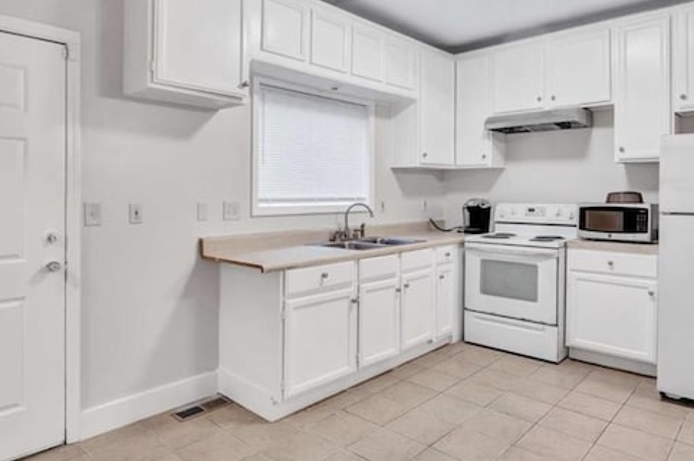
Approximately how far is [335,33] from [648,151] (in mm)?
2302

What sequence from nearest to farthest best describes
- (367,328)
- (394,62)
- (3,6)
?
(3,6) < (367,328) < (394,62)

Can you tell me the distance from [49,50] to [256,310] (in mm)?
1637

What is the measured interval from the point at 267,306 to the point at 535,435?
59.6 inches

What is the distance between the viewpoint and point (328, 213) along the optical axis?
12.1 feet

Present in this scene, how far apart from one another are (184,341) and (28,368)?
781 millimetres

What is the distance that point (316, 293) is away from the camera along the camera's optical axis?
277cm

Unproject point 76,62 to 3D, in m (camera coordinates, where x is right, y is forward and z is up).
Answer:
(-1.31, 2.37, 0.82)

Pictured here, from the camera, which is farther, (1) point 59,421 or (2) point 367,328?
(2) point 367,328

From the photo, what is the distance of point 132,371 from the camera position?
266 centimetres

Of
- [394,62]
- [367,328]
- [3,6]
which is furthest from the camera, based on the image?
[394,62]

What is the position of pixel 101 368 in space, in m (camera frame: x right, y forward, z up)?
(-1.25, 2.55, -0.70)

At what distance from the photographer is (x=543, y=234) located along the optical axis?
404cm

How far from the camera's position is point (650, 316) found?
3190 mm

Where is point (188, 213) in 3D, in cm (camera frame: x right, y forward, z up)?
(-91, 283, 10)

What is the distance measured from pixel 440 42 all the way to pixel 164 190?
2867 millimetres

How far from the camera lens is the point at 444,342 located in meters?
3.93

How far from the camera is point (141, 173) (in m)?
2.62

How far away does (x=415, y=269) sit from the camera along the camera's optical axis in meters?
3.49

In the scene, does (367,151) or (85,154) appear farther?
(367,151)

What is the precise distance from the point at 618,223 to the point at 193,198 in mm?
2870

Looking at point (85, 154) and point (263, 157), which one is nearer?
point (85, 154)

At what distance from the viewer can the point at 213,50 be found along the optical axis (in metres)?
2.51
